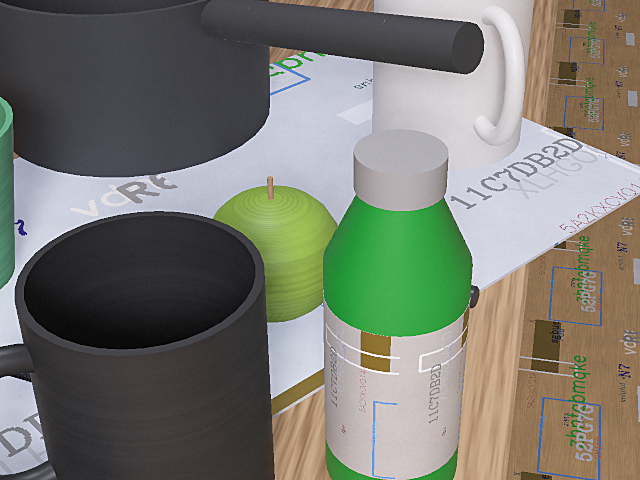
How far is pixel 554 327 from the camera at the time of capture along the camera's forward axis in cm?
197.4

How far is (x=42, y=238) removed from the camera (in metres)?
0.54

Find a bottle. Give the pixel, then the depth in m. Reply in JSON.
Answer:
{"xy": [395, 316], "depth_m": 0.343}

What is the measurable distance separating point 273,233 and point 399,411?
4.45 inches

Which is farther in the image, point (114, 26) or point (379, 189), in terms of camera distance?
point (114, 26)

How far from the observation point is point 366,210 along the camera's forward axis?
1.117 feet

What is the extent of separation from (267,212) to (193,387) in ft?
0.45

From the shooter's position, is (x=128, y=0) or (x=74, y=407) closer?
(x=74, y=407)

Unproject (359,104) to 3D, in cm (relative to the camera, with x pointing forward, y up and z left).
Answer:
(66.5, 8.4, -2.5)

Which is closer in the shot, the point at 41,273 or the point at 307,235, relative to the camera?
the point at 41,273

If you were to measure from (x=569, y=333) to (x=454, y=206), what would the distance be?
57.47 inches

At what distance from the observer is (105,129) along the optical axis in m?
0.58

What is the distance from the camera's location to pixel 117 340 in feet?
1.34

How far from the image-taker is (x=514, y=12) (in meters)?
0.56

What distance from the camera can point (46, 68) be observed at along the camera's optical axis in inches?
22.10

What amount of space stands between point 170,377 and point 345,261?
0.07 meters

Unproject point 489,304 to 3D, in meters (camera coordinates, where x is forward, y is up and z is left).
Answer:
(0.495, -0.030, -0.078)

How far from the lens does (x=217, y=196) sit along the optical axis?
575 millimetres
